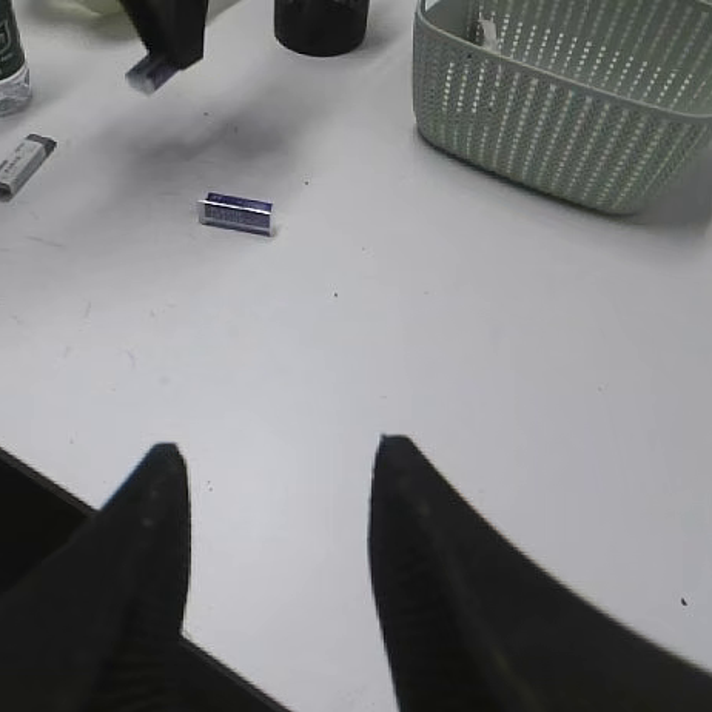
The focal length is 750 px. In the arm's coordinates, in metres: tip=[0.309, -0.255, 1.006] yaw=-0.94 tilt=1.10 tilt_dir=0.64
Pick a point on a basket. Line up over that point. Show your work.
Basket: pixel (591, 99)
Spot straight below the gripper: below the image
Offset right in the image ≈ 0.179 m
Offset up in the image ≈ 0.321 m
Image right, in the arm's axes = (cos(yaw), sin(yaw)) = (cos(-0.94), sin(-0.94)) = (0.590, -0.808)
Image up, in the arm's axes = (-sin(yaw), cos(yaw)) = (0.808, 0.590)
Move = offset right × image right + offset up × image up = 0.179 × (0.590, -0.808) + 0.321 × (0.808, 0.590) = (0.365, 0.045) m
Goal = tip + move = (0.309, -0.255) + (0.365, 0.045) = (0.674, -0.210) m
Length of the move = √(0.365² + 0.045²) = 0.368 m
Lined up to begin with (within 0.02 m)? 0.368 ≥ 0.02, so no
